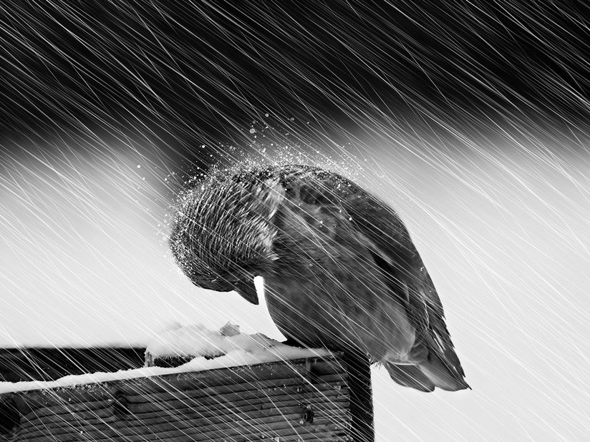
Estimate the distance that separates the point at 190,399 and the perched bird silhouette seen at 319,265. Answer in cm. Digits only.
8.0
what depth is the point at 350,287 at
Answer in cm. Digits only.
44.7
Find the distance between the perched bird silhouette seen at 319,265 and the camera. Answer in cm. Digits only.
44.3
